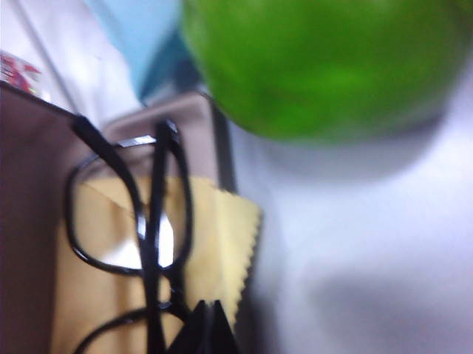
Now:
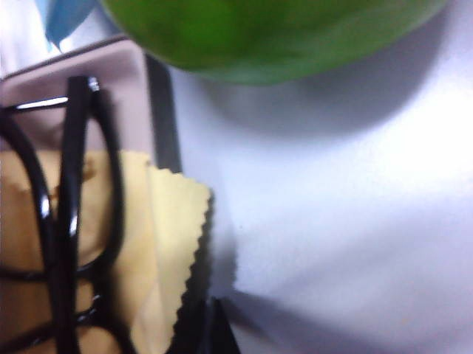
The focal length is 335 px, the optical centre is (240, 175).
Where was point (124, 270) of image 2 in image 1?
[195, 277]
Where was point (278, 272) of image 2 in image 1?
[316, 280]
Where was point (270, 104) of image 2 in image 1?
[310, 152]
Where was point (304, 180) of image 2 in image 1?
[336, 210]
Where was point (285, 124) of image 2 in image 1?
[321, 167]
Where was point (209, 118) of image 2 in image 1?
[261, 161]
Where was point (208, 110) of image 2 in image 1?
[260, 155]
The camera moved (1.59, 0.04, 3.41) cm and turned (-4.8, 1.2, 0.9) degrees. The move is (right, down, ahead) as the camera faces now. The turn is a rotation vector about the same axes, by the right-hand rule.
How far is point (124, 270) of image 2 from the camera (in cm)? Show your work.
Same point in image 1: (195, 277)
Lens distortion: small
With the camera's turn undone = (195, 277) rotated by (4.8, -1.2, -0.9) degrees = (190, 248)
Disparity in x = 190 - 124 = 66 px
Pixels from centre = 190 - 240 = -50 px
Depth = (focal length · move right - pixels from centre · move ahead) / disparity = (335 · 1.59 - (-50) · 3.41) / 66 = (532.65 - (-170.5)) / 66 = 703.15 / 66 = 10.7 cm
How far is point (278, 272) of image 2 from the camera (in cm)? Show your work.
Same point in image 1: (316, 280)
Lens distortion: small
With the camera's turn undone = (316, 280) rotated by (4.8, -1.2, -0.9) degrees = (308, 248)
Disparity in x = 308 - 278 = 30 px
Pixels from centre = 308 - 240 = 68 px
Depth = (focal length · move right - pixels from centre · move ahead) / disparity = (335 · 1.59 - 68 · 3.41) / 30 = (532.65 - 231.88) / 30 = 300.77 / 30 = 10.0 cm
